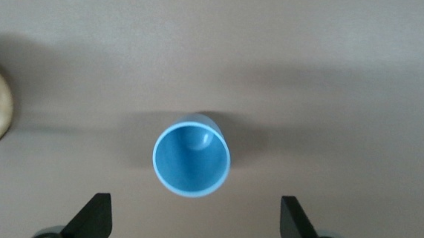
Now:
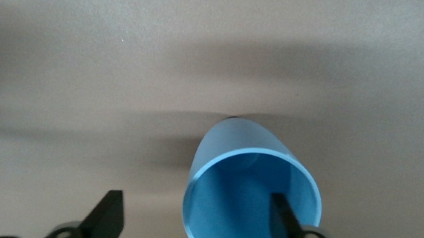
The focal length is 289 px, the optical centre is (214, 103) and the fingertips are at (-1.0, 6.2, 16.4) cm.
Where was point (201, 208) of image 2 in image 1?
[168, 163]
